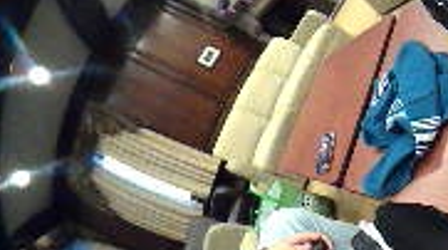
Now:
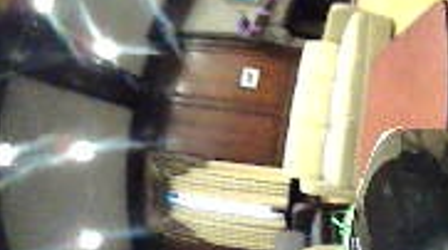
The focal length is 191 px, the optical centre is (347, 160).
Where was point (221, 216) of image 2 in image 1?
[140, 192]
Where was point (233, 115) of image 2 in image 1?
[181, 88]
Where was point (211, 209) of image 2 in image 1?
[132, 181]
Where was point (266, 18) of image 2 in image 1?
[245, 5]
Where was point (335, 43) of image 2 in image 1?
[299, 45]
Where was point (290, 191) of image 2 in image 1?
[215, 179]
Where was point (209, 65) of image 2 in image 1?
[176, 31]
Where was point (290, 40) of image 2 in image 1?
[259, 33]
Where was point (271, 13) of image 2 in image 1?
[251, 2]
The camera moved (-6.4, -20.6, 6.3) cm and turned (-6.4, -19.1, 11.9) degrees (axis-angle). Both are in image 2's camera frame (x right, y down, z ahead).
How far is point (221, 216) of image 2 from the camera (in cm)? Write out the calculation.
In image 1: (140, 192)
Lens distortion: too large to triangulate
Depth by eye ≈ 307.9 cm
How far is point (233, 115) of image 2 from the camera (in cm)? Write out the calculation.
In image 1: (181, 88)
Lens distortion: too large to triangulate
Depth by eye ≈ 302.8 cm
